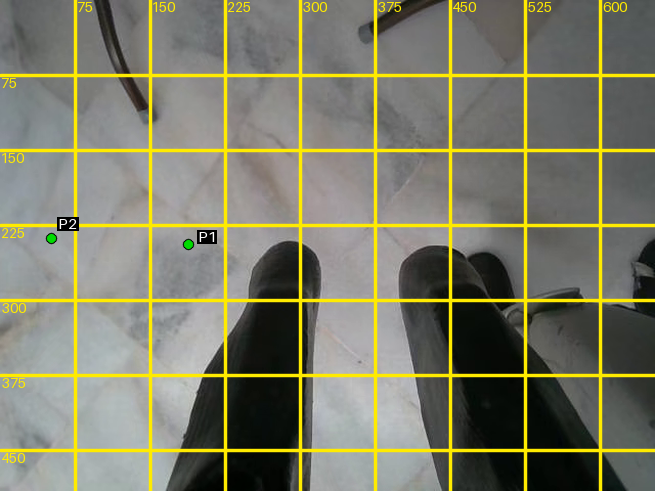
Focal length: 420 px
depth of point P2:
69.3 centimeters
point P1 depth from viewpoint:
64.5 centimeters
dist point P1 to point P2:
25.0 centimeters
